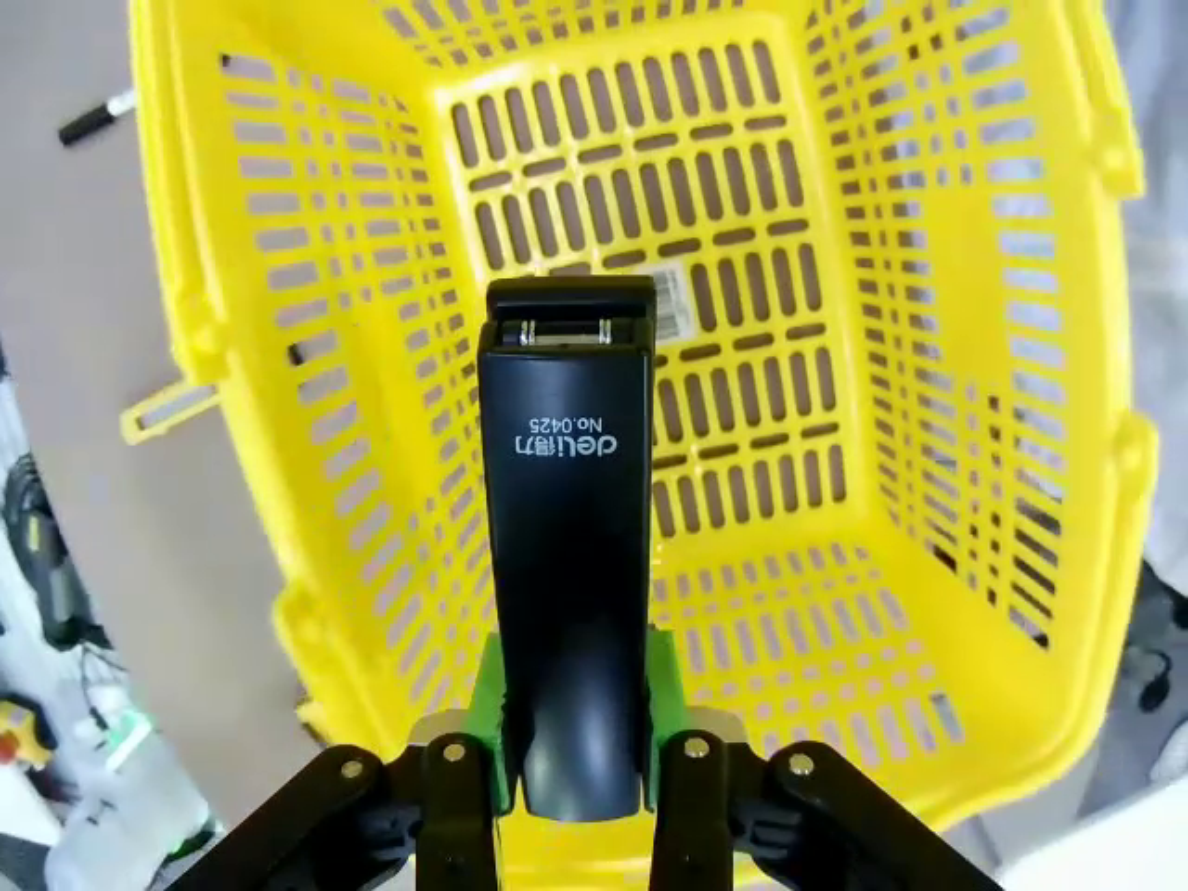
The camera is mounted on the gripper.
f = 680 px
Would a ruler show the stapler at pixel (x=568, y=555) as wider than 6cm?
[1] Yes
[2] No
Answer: [2]
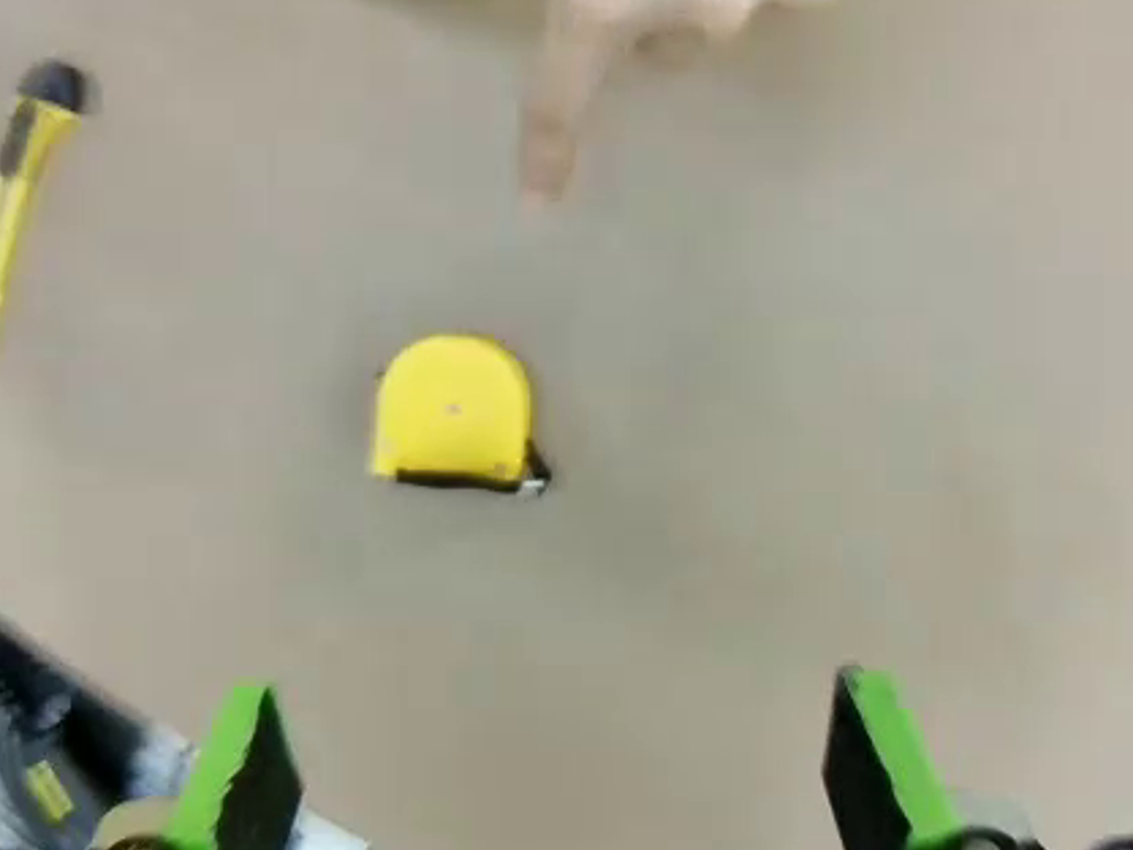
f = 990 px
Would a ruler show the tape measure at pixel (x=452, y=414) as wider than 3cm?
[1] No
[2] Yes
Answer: [2]
